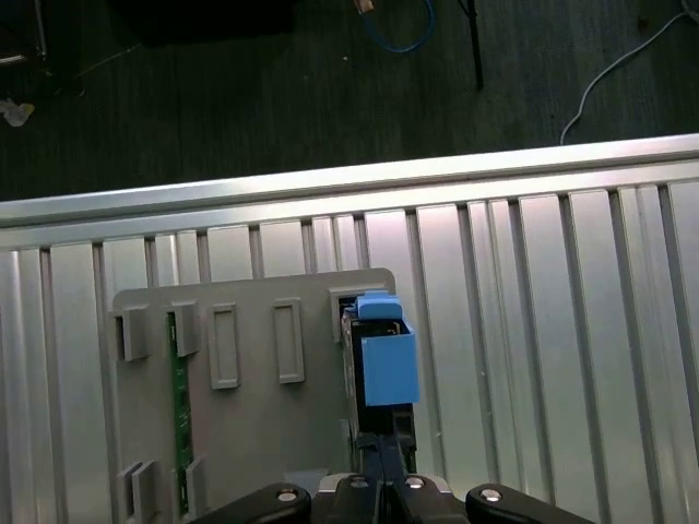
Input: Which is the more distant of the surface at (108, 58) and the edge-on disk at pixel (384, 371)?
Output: the surface at (108, 58)
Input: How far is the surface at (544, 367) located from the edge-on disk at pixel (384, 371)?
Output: 21.2 centimetres
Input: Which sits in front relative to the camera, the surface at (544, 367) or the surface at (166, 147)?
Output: the surface at (544, 367)
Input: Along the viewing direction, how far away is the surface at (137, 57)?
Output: 116.0 centimetres
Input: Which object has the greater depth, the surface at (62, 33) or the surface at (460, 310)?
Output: the surface at (62, 33)
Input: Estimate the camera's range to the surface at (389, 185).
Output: 33.3 centimetres
